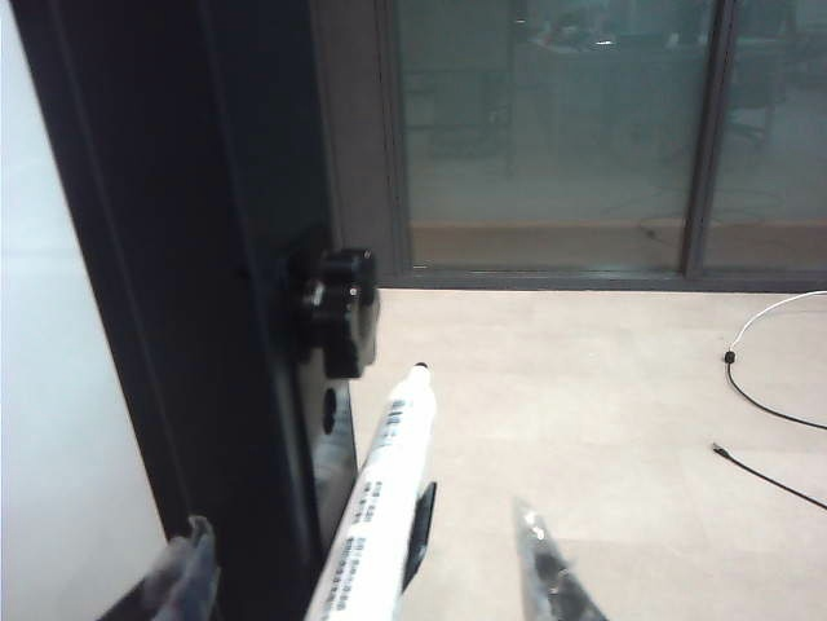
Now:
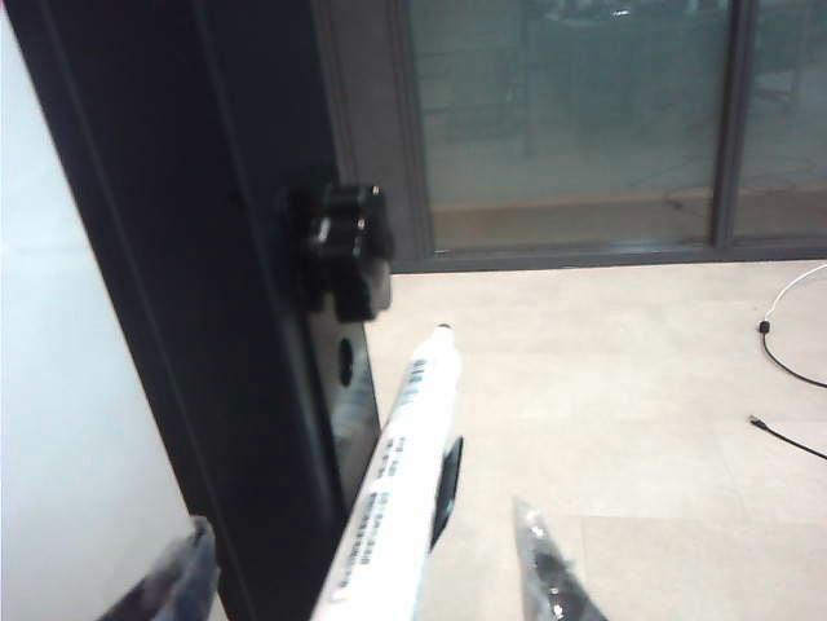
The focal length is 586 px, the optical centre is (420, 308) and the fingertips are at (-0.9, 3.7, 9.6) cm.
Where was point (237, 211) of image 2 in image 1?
[241, 285]
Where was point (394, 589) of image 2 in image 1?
out of view
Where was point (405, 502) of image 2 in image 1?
[379, 548]
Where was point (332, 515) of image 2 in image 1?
[311, 557]
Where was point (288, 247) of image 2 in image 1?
[284, 309]
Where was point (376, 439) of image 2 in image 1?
[354, 481]
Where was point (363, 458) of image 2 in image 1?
[341, 500]
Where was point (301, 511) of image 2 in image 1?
[281, 554]
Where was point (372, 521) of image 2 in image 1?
[349, 567]
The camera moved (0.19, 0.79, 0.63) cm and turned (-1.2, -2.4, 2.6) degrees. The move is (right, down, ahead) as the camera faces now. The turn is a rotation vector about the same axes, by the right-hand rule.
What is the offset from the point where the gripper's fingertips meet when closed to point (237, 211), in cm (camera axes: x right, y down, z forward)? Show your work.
Same point in image 1: (241, 285)
Lens distortion: small
Without the rotation = (241, 285) rotated by (1.2, 2.4, -2.6) degrees = (266, 281)
Parallax in y = 281 - 211 = 70 px
Pixels from centre = 281 - 308 = -27 px
Depth = (focal length * move down - pixels from centre * move ahead) / parallax = (586 * 0.79 - (-27) * 0.63) / 70 = (462.94 - (-17.01)) / 70 = 479.95 / 70 = 6.9 cm
Right of the camera = (x - centre x) * depth / focal length = (237 - 420) * 6.9 / 586 = -2.2 cm
Down from the camera = (y - centre y) * depth / focal length = (211 - 308) * 6.9 / 586 = -1.1 cm
Offset = (right, down, depth) - fingertips = (-2.2, -1.1, 6.9) - (-0.9, 3.7, 9.6) = (-1.3, -4.8, -2.7) cm
Would the fingertips close on that exact spot? no
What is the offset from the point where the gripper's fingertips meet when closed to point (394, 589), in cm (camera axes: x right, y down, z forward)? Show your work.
Same point in image 1: out of view, so can't triangulate
Estimated depth ≈ 8.9 cm
Right of the camera = (x - centre x) * depth / focal length = (394 - 420) * 8.9 / 586 = -0.4 cm
Down from the camera = (y - centre y) * depth / focal length = (589 - 308) * 8.9 / 586 = 4.3 cm
Offset = (right, down, depth) - fingertips = (-0.4, 4.3, 8.9) - (-0.9, 3.7, 9.6) = (0.5, 0.6, -0.7) cm
Would the fingertips close on that exact spot? yes
